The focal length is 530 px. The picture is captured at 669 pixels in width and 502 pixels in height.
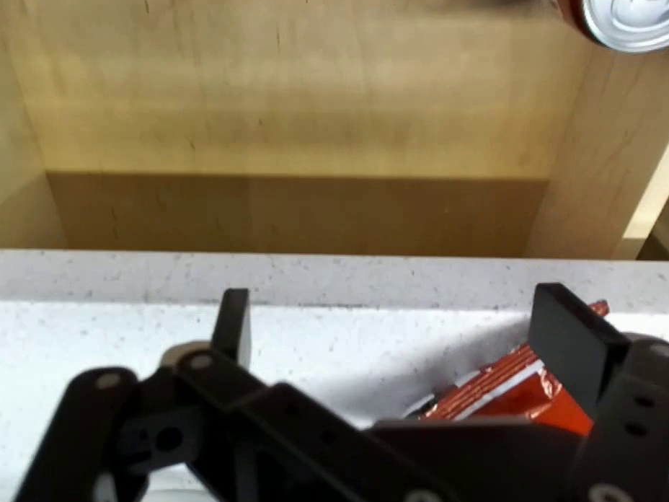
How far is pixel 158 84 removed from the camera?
0.312m

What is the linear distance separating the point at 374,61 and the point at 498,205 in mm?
137

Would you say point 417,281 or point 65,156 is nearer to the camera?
point 417,281

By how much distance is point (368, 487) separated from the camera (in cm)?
7.2

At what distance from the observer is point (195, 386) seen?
102mm

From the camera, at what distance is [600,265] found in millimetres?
255

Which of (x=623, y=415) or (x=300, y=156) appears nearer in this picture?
(x=623, y=415)

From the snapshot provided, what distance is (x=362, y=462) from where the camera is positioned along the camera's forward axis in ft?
0.253

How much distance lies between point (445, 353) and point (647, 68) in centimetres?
17.1

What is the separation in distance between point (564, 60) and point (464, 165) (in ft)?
0.269

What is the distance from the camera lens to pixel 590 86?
1.039ft

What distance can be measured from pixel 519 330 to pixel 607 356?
108mm

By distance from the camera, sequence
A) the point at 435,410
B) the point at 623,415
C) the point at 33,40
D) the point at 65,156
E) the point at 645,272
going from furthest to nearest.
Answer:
the point at 65,156, the point at 33,40, the point at 645,272, the point at 435,410, the point at 623,415

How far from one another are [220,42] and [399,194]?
15.3 cm

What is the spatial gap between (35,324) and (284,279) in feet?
0.363

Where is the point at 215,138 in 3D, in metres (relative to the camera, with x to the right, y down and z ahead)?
(-0.078, -0.073, 0.336)

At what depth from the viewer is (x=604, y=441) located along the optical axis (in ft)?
0.274

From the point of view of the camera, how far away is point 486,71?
31.8 cm

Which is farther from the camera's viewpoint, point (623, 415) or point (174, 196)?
point (174, 196)

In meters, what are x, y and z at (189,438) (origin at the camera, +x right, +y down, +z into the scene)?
(-0.030, 0.038, 0.106)

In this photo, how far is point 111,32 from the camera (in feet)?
0.960

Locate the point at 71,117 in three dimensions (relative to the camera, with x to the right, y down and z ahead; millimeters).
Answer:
(-167, -85, 322)

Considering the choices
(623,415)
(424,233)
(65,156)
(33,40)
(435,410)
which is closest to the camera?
(623,415)
